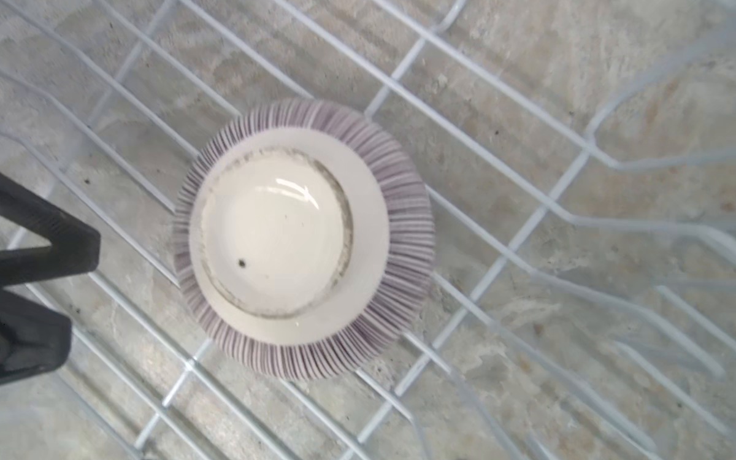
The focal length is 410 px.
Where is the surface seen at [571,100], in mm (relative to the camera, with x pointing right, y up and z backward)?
(92, 56, -212)

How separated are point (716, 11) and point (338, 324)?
0.215 metres

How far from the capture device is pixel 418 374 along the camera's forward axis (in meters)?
0.205

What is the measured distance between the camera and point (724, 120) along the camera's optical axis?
0.212m

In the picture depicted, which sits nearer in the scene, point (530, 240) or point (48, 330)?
point (48, 330)

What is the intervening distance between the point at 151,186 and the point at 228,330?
0.368 ft

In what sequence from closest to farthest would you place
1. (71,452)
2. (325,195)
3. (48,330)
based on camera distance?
(48,330) < (325,195) < (71,452)

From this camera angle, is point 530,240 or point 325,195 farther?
point 530,240

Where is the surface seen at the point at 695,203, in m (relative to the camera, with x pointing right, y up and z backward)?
(0.142, 0.010, -0.210)

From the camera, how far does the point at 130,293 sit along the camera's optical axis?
0.207 meters

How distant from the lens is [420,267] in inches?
5.54

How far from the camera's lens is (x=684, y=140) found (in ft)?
0.693

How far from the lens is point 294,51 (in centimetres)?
21.3

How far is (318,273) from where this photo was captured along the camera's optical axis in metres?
0.124

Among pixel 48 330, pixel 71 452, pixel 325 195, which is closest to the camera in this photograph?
pixel 48 330

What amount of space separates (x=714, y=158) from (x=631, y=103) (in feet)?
0.133

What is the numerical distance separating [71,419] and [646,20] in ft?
1.128

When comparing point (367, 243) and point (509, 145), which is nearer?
point (367, 243)

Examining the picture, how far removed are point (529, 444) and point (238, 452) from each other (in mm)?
142

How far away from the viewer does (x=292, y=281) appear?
0.123m

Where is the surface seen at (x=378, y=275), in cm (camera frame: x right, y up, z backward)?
(0.2, -1.4, -13.2)

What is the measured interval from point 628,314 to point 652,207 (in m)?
0.047

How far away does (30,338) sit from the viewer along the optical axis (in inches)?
3.53
